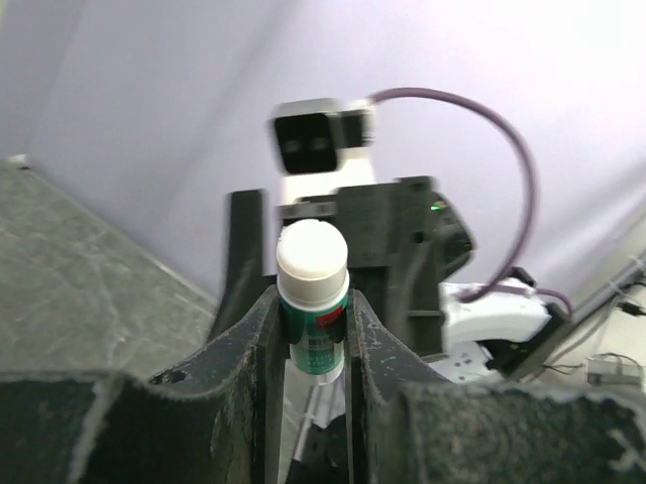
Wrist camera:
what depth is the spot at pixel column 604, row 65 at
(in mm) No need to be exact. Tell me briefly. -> Approximately 694mm.
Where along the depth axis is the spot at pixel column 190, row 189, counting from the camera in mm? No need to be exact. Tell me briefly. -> Roughly 837mm.
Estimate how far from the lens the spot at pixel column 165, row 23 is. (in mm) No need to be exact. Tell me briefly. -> The spot at pixel column 165, row 23 sits about 735mm away.
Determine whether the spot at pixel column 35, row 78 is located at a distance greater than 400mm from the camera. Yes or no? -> yes
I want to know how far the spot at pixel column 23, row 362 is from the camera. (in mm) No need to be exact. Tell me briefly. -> About 551mm from the camera.
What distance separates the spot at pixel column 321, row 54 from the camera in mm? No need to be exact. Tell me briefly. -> Its depth is about 716mm.
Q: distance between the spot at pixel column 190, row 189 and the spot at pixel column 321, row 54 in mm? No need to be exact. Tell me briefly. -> Around 346mm, point to point.
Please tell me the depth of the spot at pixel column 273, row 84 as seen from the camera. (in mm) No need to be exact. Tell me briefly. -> The spot at pixel column 273, row 84 sits about 744mm away.
